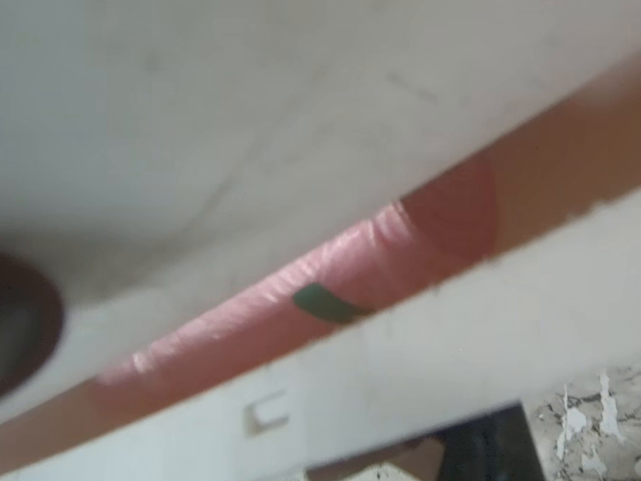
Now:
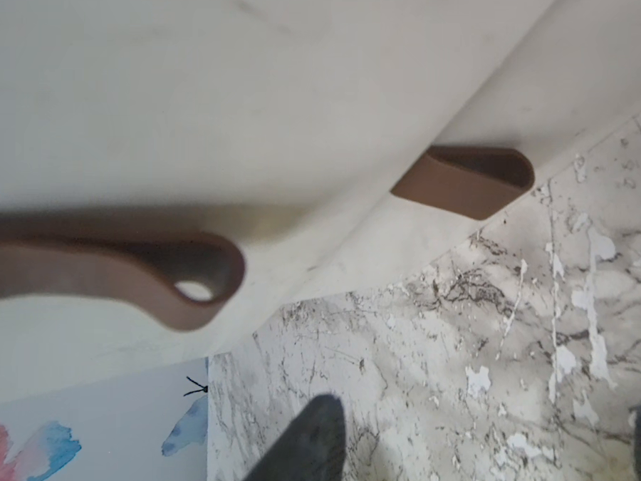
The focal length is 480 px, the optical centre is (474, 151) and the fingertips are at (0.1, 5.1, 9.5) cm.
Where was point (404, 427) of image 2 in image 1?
out of view
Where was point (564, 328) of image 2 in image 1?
[576, 393]
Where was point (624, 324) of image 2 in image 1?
[634, 388]
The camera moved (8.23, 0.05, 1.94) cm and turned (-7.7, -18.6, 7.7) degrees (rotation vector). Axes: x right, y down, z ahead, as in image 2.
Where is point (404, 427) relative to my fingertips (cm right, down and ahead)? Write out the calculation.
Match in image 1: out of view, so can't triangulate
Depth ≈ 23.1 cm
Right of the camera ≈ -3.4 cm
Down from the camera ≈ 12.4 cm
Offset = (right, down, depth) - fingertips = (-3.4, 12.4, 23.1) - (0.1, 5.1, 9.5) = (-3.5, 7.3, 13.6) cm
Would closing now pinch that exact spot? no
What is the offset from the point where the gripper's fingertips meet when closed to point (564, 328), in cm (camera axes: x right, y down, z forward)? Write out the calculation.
Match in image 1: (576, 393)
Lens distortion: small
Without the rotation = (576, 393) rotated by (7.7, 18.6, -7.7) degrees = (777, 317)
Parallax in x = 777 - 564 = 213 px
Pixels from centre = 777 - 474 = 303 px
Depth = (focal length * move right - pixels from centre * move ahead) / parallax = (480 * 8.23 - 303 * 1.94) / 213 = (3950.4 - 587.82) / 213 = 3362.58 / 213 = 15.8 cm
Right of the camera ≈ 3.0 cm
Down from the camera ≈ 5.4 cm
Offset = (right, down, depth) - fingertips = (3.0, 5.4, 15.8) - (0.1, 5.1, 9.5) = (2.9, 0.3, 6.3) cm
Would closing now pinch that exact spot? no
